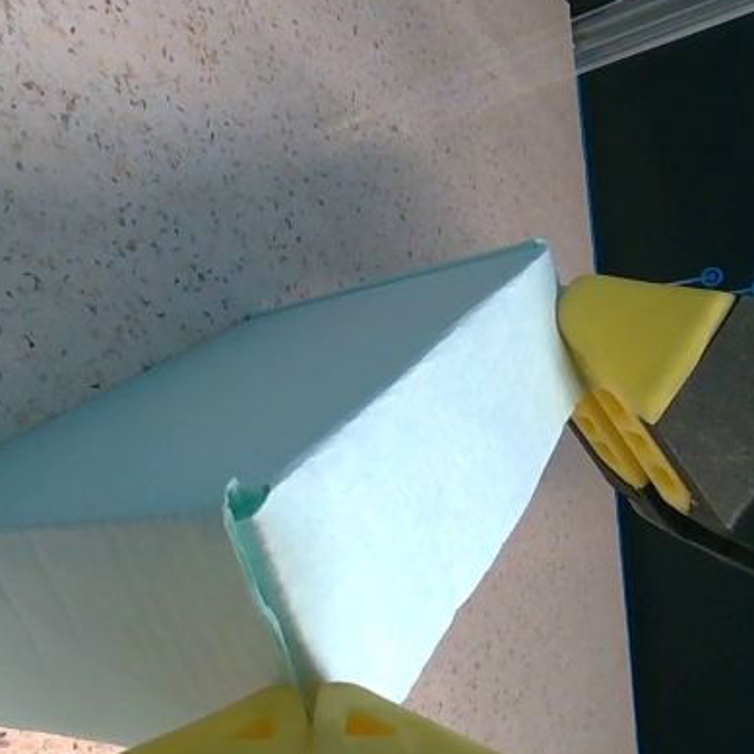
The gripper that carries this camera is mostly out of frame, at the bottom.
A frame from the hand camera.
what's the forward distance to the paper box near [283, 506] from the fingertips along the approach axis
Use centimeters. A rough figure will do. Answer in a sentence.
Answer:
In the pointing direction, the distance still to close between the jaws and the paper box near [283, 506] is 1 cm.
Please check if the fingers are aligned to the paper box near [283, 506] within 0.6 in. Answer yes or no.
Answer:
no
